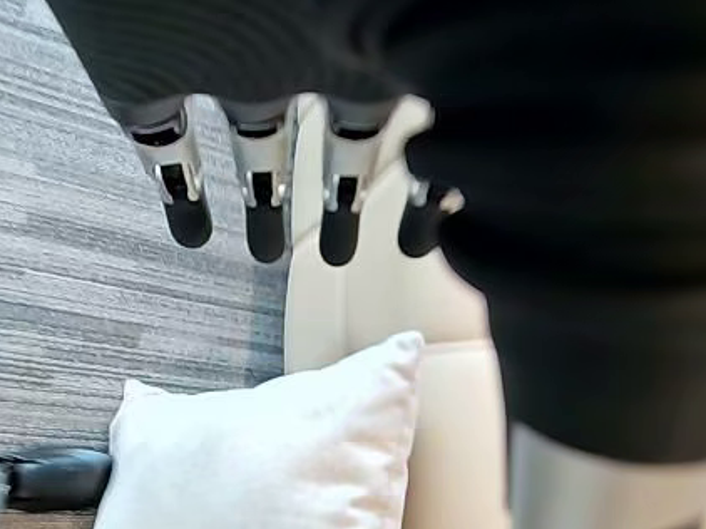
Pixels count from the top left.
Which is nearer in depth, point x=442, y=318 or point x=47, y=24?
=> point x=442, y=318
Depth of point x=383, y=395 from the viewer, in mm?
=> 371
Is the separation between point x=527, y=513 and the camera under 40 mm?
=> Nope.
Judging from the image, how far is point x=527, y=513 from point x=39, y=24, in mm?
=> 847
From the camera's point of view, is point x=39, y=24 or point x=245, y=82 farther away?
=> point x=39, y=24
